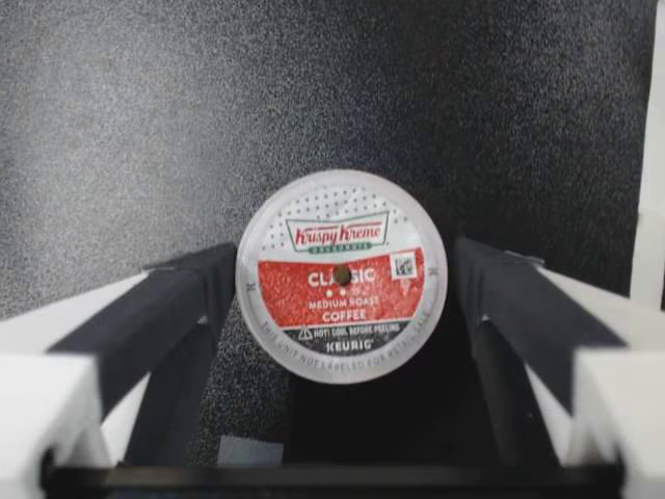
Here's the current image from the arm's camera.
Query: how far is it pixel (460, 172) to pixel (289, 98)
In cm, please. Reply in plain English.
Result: Roughly 5.5cm.
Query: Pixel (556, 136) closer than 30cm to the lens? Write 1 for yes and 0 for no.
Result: 1
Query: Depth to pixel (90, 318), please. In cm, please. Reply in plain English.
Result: Estimated at 8.2cm.
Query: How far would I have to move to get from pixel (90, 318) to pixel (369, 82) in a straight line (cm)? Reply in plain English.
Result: It comes to 13.6cm.
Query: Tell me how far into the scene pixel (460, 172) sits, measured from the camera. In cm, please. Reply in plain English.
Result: Roughly 19.3cm.
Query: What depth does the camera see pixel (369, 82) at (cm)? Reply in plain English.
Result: I'd estimate 19.7cm.
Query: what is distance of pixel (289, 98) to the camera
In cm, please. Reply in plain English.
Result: It's 19.7cm away.
